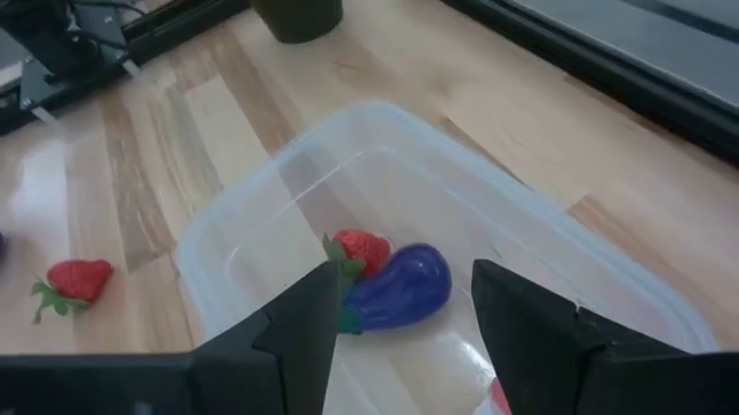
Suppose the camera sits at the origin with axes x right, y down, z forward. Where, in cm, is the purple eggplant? (1.1, 4.3, 17.7)
